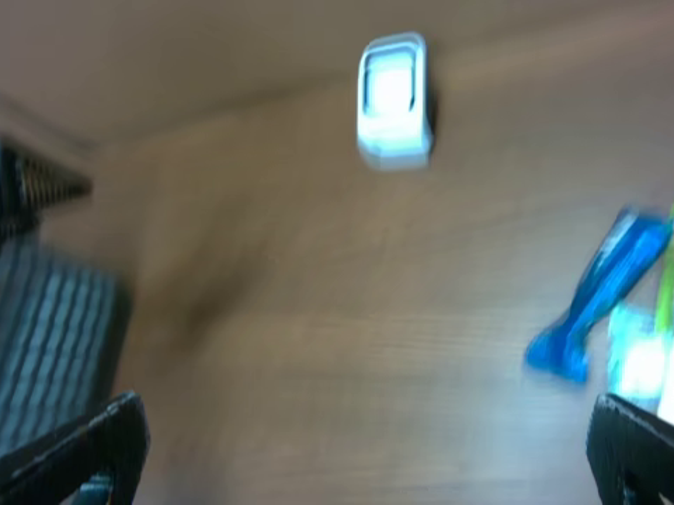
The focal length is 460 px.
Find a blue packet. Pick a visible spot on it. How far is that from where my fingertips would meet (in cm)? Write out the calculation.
Where the fingertips would meet: pixel (364, 417), depth ≈ 9.5 cm
Blue packet: pixel (632, 246), depth ≈ 43.3 cm
Ahead = object depth − fingertip depth = 43.3 − 9.5 = 33.8 cm
Right of the fingertips ≈ 25.6 cm
Down from the fingertips ≈ -3.9 cm
Distance = √(ahead² + right² + down²) = √(33.8² + 25.6² + (-3.9)²) = 42.6 cm
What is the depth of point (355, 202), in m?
0.637
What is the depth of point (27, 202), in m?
0.364
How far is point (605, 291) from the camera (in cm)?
42.5
